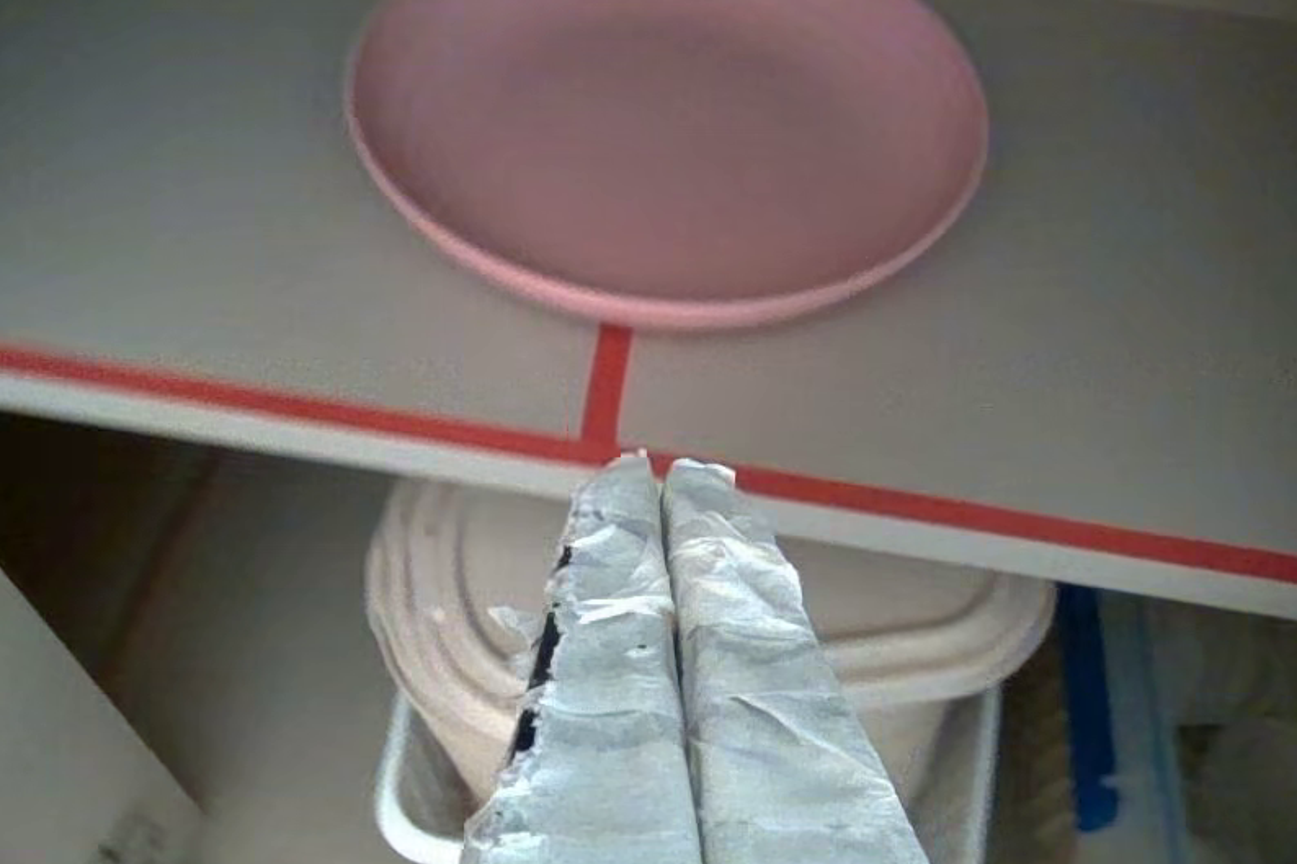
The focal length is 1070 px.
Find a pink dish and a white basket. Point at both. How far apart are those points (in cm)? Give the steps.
Pink dish: at (673, 138), depth ≈ 34.7 cm
White basket: at (418, 791), depth ≈ 46.5 cm
Offset across the image ≈ 25.8 cm
Depth offset = 46.5 - 34.7 = 11.8 cm
Total distance = √(offset across the image² + depth offset²) = √(25.8² + 11.8²) = 28.4 cm
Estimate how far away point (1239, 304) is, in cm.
32.8
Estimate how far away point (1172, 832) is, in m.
0.451
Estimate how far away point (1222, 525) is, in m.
0.288
